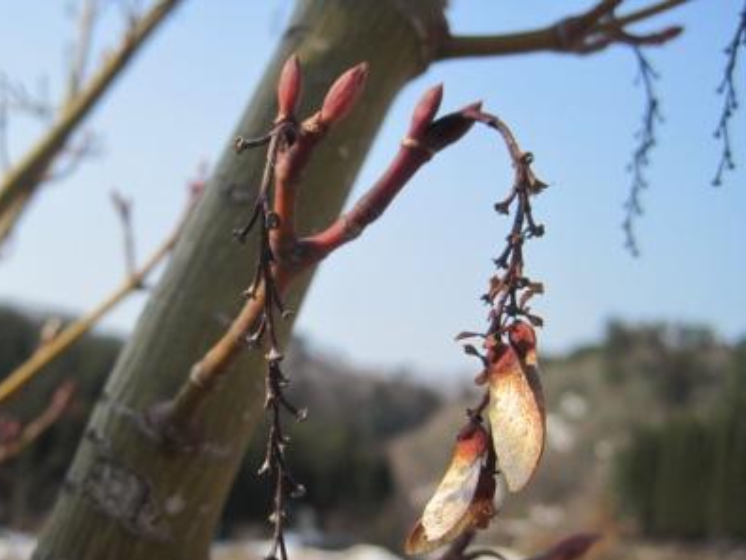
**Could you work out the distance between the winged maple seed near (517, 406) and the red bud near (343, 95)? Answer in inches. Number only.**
2.0

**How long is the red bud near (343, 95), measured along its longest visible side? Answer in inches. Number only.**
0.4

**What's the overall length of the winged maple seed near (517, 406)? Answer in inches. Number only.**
0.9

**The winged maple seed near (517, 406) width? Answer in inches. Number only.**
0.3

